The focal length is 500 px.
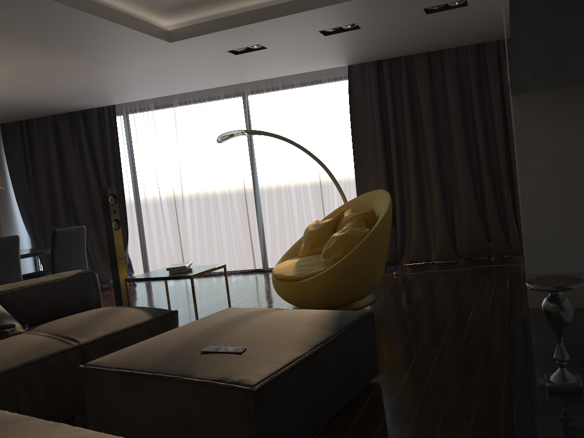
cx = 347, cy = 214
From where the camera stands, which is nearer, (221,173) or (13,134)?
(221,173)

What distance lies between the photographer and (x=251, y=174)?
6.97m

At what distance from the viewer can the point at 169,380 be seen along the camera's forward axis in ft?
6.77

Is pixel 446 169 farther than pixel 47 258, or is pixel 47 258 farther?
pixel 47 258

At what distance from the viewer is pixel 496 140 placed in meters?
5.81

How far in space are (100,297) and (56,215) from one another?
15.0 feet

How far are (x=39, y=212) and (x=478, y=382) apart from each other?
727cm

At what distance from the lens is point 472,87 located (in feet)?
19.0

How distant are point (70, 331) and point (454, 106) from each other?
4544 mm

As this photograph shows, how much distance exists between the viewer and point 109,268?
7.39m

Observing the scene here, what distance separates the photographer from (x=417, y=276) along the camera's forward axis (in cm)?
549

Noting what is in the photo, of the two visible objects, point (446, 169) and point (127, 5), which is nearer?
point (127, 5)

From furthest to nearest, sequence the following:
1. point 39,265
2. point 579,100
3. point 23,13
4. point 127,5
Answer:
point 39,265
point 127,5
point 23,13
point 579,100

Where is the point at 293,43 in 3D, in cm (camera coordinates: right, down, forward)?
(-51, -165, 487)

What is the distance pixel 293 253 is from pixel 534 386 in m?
3.27

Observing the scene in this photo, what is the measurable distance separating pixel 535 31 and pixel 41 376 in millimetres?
2681

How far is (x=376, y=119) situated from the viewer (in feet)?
19.9

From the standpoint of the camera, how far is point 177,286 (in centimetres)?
661

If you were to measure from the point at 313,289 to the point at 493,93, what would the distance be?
3268mm

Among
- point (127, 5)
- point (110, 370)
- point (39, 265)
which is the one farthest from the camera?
point (39, 265)

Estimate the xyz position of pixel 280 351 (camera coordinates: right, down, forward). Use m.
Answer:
(-0.29, 0.59, 2.17)

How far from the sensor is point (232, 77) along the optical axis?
5970mm

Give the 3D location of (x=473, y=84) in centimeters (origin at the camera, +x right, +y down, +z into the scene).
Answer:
(146, -150, 578)
